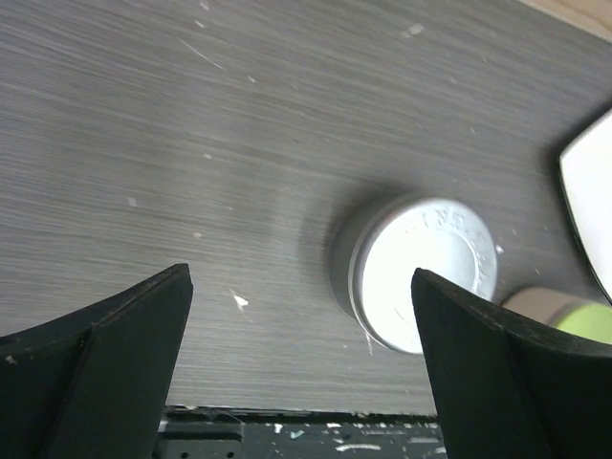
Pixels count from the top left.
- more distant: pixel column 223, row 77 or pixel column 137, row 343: pixel column 223, row 77
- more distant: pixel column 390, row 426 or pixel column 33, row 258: pixel column 390, row 426
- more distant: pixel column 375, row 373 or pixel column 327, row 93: pixel column 375, row 373
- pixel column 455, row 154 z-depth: 37 centimetres
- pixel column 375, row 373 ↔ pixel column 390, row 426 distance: 7 centimetres
